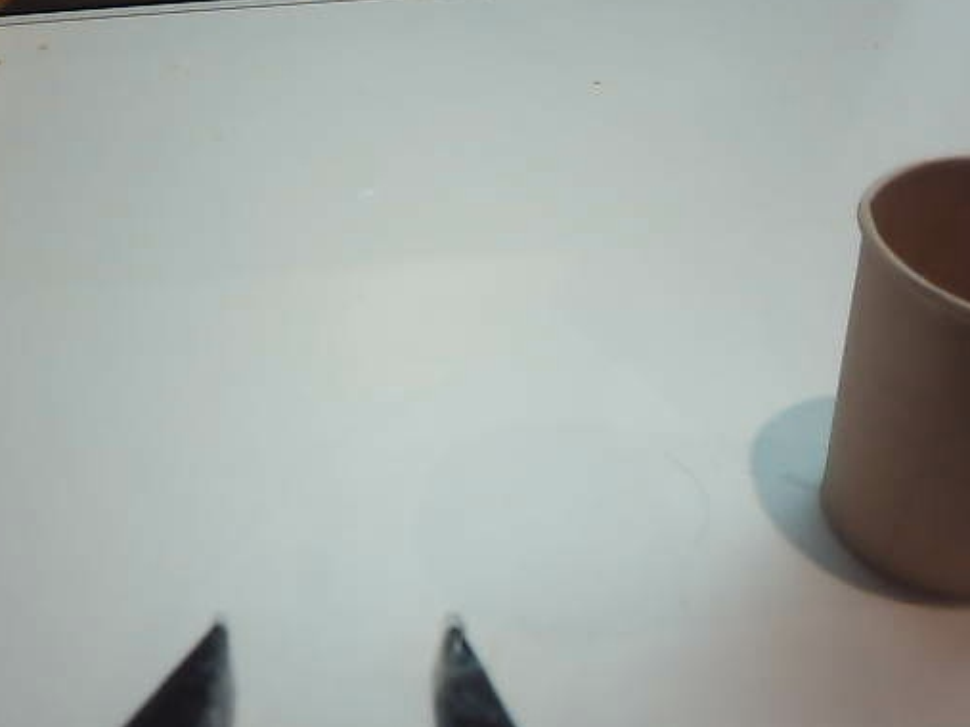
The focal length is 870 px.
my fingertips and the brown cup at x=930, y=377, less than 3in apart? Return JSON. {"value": false}
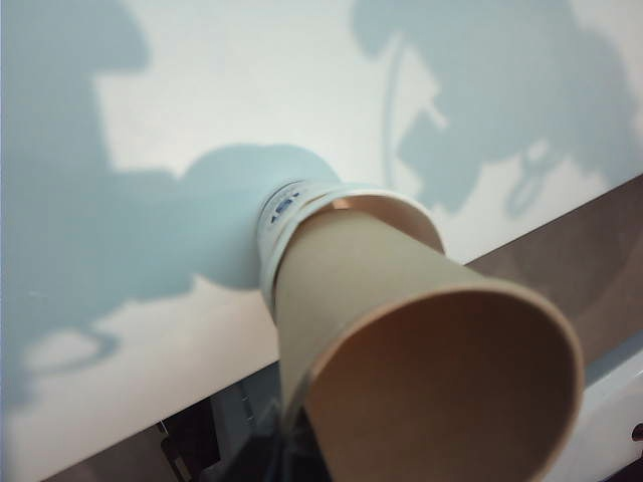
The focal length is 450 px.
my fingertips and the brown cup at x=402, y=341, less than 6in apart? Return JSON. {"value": true}
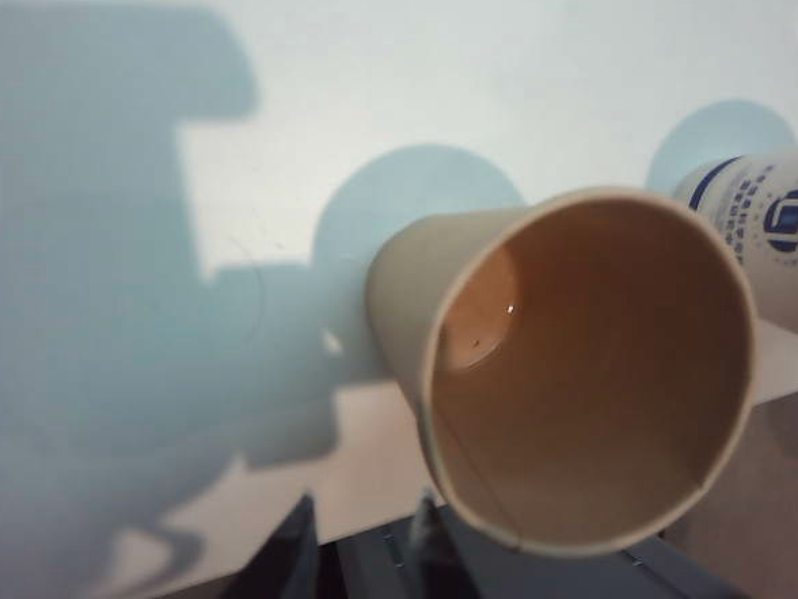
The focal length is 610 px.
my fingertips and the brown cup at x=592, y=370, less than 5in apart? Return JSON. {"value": true}
